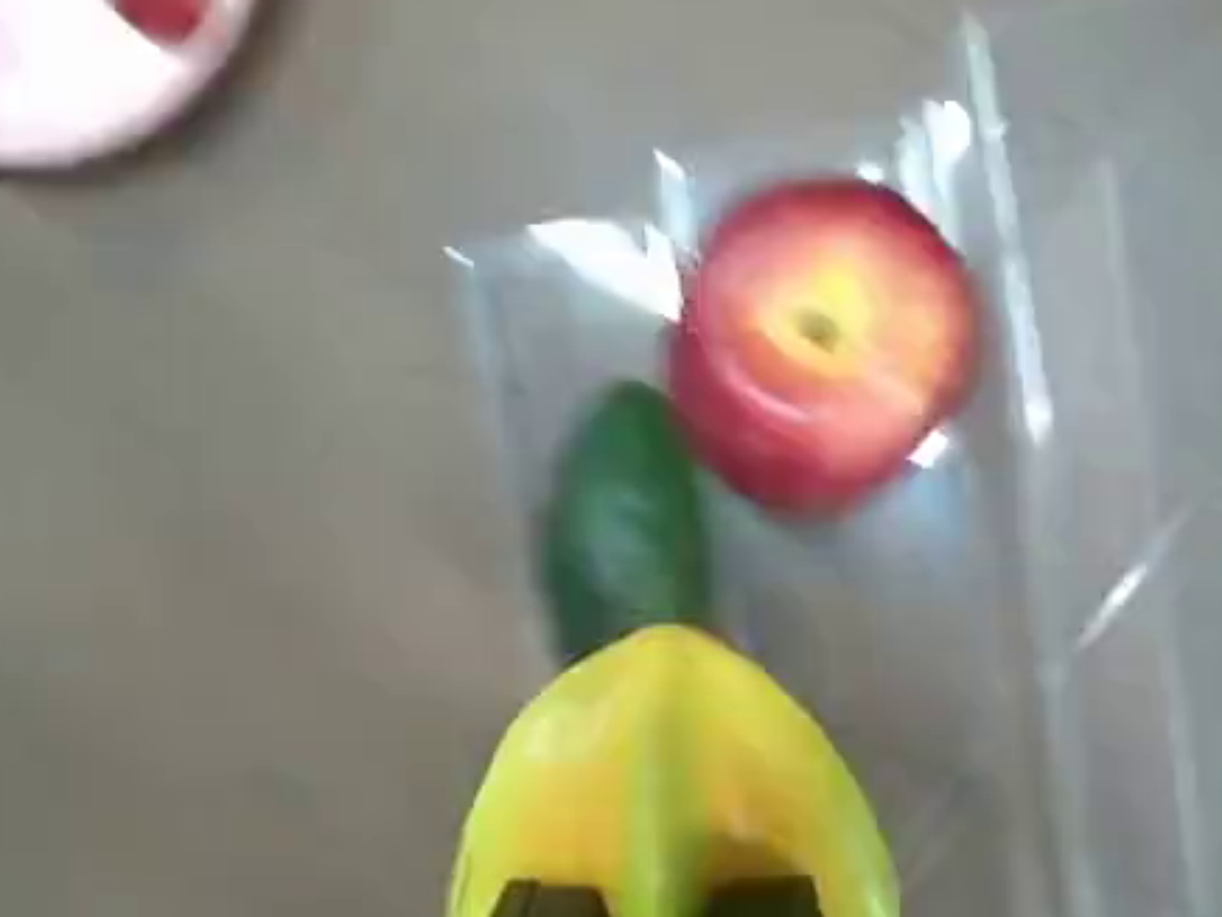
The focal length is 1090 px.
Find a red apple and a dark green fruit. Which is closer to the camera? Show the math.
Red apple: at (825, 337), depth: about 24.2 cm
Dark green fruit: at (629, 511), depth: about 32.8 cm
Compare the depths: 24.2 < 32.8
Closer: red apple
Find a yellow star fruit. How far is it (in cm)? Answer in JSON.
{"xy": [668, 809], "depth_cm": 14.9}
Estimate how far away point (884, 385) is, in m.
0.240
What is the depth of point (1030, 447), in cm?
39.6
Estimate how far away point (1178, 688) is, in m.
0.402
